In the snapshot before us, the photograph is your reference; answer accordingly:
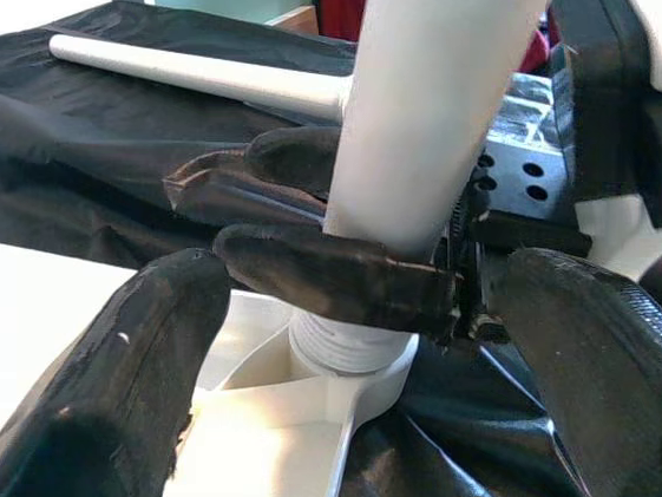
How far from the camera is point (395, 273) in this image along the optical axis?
13.2 centimetres

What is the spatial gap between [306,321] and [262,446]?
49 millimetres

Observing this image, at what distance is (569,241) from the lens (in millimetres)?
128

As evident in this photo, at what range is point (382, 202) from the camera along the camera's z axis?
0.134 meters

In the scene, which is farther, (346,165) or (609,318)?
(346,165)

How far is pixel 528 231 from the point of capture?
130 mm

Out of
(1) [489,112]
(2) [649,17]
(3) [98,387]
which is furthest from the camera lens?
(1) [489,112]

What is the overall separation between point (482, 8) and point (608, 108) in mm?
33

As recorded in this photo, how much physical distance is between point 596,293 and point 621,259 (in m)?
0.062

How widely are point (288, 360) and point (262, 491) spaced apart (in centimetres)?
5.1

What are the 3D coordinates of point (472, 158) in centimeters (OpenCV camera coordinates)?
(3.8, -2.4, 12.8)

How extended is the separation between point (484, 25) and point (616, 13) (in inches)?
0.96

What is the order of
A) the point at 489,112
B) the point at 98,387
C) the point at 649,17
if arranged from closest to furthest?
1. the point at 98,387
2. the point at 649,17
3. the point at 489,112

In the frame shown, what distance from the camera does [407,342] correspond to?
19.8 centimetres

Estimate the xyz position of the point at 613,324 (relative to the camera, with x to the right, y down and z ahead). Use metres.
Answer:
(0.040, 0.011, 0.068)

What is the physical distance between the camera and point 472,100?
4.50 inches

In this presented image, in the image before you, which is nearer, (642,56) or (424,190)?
(642,56)

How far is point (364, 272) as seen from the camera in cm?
13.1

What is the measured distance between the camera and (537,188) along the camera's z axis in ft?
0.457

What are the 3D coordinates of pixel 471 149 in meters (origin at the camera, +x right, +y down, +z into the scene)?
(0.037, -0.026, 0.125)

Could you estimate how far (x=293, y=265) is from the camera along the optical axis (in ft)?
0.425

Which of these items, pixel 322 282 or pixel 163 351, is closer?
pixel 163 351
